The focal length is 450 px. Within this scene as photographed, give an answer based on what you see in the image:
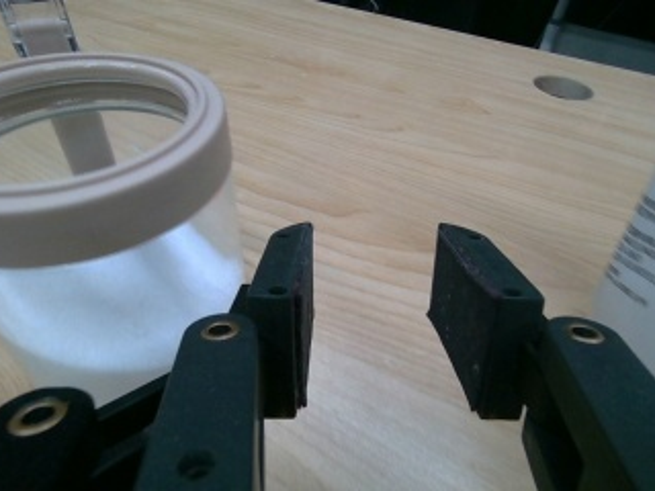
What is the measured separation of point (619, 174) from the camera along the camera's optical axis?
27.5cm

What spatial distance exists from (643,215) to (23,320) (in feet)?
0.542

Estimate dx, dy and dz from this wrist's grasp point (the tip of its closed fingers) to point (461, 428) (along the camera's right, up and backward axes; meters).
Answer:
(0.035, -0.057, -0.039)

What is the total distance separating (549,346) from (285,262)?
4.8 centimetres

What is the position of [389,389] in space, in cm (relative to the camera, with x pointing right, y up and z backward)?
(2.3, -5.3, -16.2)

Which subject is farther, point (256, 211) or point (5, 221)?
point (256, 211)

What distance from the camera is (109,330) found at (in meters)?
0.115

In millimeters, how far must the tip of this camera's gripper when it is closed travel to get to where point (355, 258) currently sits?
98

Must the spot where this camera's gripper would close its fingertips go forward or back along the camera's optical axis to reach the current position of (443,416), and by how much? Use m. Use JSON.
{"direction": "forward", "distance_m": 0.042}

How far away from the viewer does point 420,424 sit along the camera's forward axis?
0.499 ft

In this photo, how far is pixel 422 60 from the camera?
1.317 ft

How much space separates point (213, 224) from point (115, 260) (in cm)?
2.7

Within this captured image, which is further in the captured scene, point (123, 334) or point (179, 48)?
point (179, 48)

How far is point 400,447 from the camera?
0.146m

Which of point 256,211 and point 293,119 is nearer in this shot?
point 256,211

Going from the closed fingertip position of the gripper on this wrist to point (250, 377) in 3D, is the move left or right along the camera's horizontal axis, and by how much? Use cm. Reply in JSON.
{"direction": "left", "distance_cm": 2.2}

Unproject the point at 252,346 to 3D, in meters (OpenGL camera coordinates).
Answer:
(-0.011, -0.015, -0.067)

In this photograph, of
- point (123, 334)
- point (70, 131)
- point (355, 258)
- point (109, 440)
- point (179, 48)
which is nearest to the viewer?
point (109, 440)

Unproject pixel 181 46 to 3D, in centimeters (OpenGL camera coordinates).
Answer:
(-12.9, 17.7, -39.6)

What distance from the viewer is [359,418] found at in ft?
0.502

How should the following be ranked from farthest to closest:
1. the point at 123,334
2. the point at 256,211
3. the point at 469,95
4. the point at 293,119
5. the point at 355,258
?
the point at 469,95 > the point at 293,119 > the point at 256,211 > the point at 355,258 > the point at 123,334

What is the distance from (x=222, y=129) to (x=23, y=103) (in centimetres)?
6.6

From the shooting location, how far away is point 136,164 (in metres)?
0.096

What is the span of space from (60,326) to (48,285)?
0.052 feet

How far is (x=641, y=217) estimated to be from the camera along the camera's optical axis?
0.123m

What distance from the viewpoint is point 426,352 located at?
0.173 meters

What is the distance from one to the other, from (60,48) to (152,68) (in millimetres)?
32
